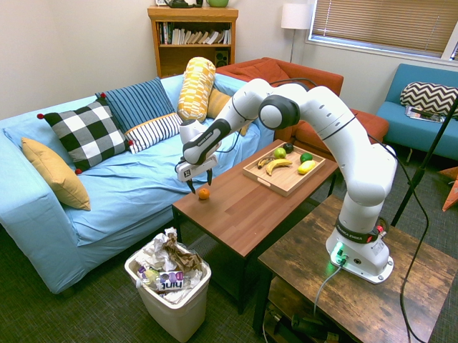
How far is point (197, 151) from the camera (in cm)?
104.8
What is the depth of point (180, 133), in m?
1.159
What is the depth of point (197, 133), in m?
1.143
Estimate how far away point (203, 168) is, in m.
1.287
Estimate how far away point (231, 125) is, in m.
0.959
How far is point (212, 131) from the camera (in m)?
0.979
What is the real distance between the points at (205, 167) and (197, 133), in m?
0.203
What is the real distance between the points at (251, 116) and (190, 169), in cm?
43.2
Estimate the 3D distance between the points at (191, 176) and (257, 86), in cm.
54.5
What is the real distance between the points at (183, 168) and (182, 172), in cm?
1.7
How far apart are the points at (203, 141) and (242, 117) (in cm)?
17.1
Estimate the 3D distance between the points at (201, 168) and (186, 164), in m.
0.081
